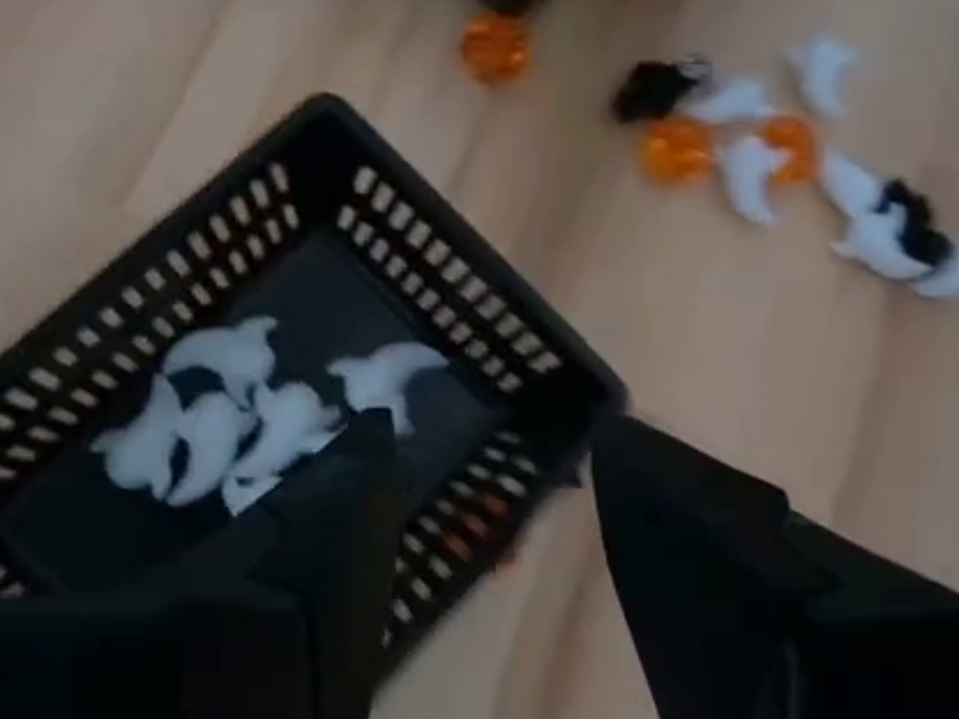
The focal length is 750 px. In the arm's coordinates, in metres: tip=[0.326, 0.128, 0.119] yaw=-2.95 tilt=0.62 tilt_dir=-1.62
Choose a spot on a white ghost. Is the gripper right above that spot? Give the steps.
White ghost: at (233, 351)
Spot straight below the gripper: (413, 482)
Gap right in the picture: about -0.054 m
Gap up in the picture: about 0.036 m
Picture right, in the arm's axes = (cos(yaw), sin(yaw)) = (cos(-2.95), sin(-2.95)) = (-0.982, -0.190)
Picture up, in the arm's axes = (-sin(yaw), cos(yaw)) = (0.190, -0.982)
Move = gap right * picture right + gap up * picture up = -0.054 * (-0.982, -0.190) + 0.036 * (0.190, -0.982) = (0.060, -0.025) m
Target = tip + move = (0.326, 0.128) + (0.060, -0.025) = (0.386, 0.103) m
Distance to move = sqrt(0.060^2 + (-0.025)^2) = 0.065 m
Lined up (within 0.02 m)? 0.065 >= 0.02, so no
